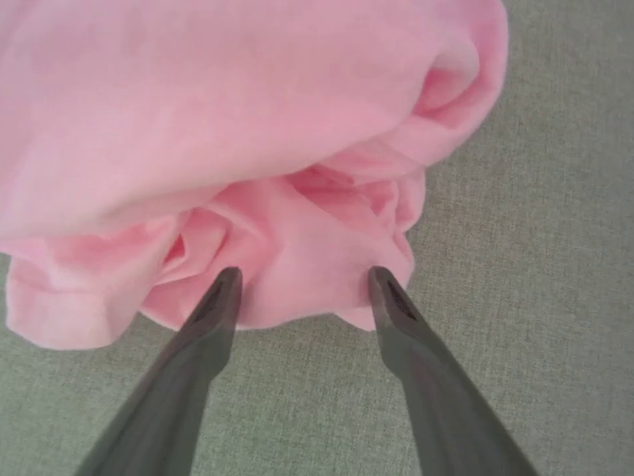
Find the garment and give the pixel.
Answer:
[193, 119]

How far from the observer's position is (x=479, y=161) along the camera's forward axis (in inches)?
6.46

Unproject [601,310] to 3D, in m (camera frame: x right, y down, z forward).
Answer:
(0.137, 0.035, 0.151)

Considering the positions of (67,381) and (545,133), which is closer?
(67,381)

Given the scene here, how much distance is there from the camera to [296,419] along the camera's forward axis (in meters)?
0.141

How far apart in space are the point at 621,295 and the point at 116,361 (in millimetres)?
238

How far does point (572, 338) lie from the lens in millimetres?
149

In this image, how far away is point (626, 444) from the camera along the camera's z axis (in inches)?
5.53

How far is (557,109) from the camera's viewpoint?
0.554ft

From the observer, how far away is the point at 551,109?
0.169 metres

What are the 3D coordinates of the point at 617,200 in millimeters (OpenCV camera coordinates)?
(156, -19, 161)

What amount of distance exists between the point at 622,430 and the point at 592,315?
0.173 ft

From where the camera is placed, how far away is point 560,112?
0.169 meters

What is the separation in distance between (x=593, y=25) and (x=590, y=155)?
0.080 meters

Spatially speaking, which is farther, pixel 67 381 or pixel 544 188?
pixel 544 188

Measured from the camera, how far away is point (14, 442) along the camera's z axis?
5.47 inches

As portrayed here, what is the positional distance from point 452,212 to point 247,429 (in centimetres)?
13.7

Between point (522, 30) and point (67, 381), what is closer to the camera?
point (67, 381)
